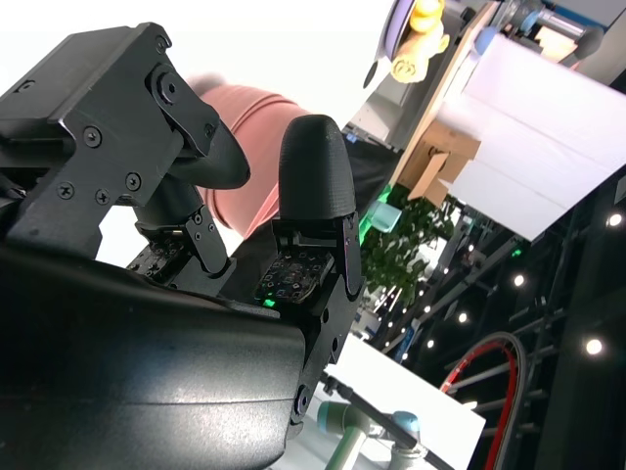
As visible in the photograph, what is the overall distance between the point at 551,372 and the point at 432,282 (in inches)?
72.38

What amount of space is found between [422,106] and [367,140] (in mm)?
840

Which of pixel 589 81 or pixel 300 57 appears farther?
pixel 589 81

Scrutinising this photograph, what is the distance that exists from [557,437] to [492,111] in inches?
100.39

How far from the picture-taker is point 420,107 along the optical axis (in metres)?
1.943

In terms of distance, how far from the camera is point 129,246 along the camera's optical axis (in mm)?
343

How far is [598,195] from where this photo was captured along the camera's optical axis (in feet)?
13.508

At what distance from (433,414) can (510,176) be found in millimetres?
1440

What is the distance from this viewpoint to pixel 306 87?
511 millimetres

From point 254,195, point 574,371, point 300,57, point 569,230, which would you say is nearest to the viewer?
point 254,195

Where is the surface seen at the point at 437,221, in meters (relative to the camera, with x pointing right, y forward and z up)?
(1.230, 3.893, 0.160)

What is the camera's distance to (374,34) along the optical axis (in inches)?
24.95

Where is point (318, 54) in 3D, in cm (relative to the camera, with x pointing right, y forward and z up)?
(0.3, 48.6, 23.2)

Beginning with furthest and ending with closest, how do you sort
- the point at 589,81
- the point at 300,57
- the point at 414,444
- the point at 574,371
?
the point at 574,371
the point at 589,81
the point at 414,444
the point at 300,57

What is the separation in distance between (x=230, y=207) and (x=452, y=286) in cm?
519.2

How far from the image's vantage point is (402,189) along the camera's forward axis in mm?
2541

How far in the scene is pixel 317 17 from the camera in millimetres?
428

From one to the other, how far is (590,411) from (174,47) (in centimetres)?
361.2

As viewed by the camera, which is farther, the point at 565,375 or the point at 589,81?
the point at 565,375

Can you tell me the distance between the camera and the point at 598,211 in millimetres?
3967

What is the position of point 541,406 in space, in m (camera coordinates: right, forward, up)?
(2.015, 3.406, -1.512)

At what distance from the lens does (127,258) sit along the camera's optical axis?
351mm

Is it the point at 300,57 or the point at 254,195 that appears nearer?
the point at 254,195
